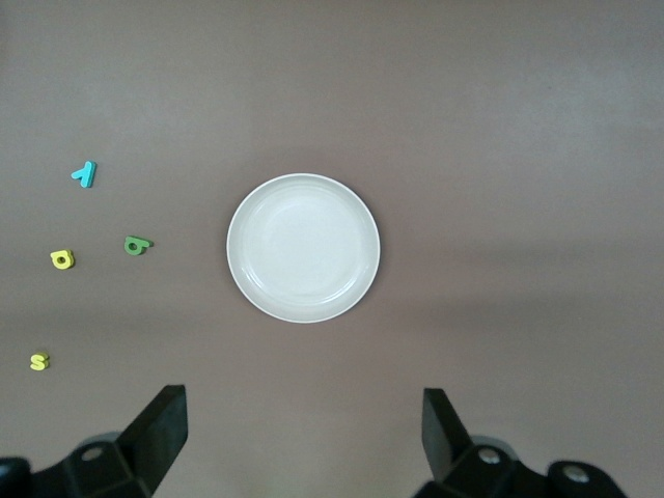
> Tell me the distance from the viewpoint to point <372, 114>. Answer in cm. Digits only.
50.7
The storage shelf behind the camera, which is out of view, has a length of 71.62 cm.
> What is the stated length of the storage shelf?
71.62 cm
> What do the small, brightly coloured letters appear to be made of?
Plastic or foam
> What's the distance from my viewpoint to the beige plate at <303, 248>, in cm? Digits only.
54.0
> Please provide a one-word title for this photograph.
Tableware
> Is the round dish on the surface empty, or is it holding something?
The round dish is empty.
